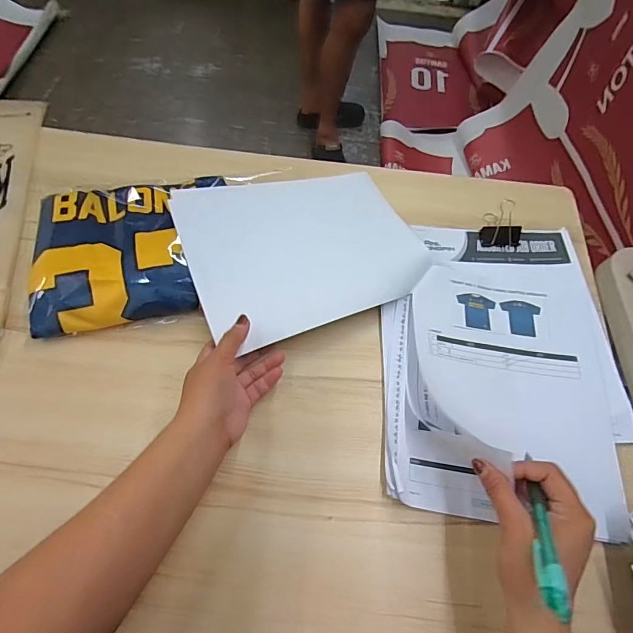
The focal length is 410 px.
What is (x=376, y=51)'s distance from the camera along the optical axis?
2.10 metres

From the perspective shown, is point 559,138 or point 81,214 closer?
point 81,214

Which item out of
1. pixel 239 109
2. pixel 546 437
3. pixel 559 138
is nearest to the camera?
pixel 546 437

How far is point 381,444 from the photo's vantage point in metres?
0.43

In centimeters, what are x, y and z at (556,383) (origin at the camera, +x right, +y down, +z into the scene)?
(26.8, 7.5, 46.7)

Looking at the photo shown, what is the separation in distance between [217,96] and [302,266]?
5.427 feet

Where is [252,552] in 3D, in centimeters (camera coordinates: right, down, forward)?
(-5.9, 21.9, 37.9)

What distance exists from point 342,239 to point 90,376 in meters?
0.34

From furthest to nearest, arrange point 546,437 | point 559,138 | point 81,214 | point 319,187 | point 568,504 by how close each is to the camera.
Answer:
point 559,138 > point 319,187 > point 81,214 > point 546,437 > point 568,504

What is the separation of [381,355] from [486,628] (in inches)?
10.47

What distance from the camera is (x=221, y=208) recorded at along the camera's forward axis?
1.694 feet

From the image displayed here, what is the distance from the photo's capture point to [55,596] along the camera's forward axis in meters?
0.25

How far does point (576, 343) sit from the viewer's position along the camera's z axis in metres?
0.48

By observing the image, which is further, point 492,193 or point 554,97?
point 554,97

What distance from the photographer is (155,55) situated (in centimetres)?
194.6

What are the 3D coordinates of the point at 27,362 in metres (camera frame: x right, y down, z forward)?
(-0.320, 0.051, 0.451)

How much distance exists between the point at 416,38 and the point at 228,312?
7.703 ft

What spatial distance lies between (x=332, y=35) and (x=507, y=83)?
0.75 meters

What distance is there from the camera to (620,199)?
1132 millimetres

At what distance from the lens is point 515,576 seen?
0.30 m

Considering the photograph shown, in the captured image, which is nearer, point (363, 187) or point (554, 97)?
point (363, 187)

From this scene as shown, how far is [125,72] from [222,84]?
44.4 cm

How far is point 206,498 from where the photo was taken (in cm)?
39.1
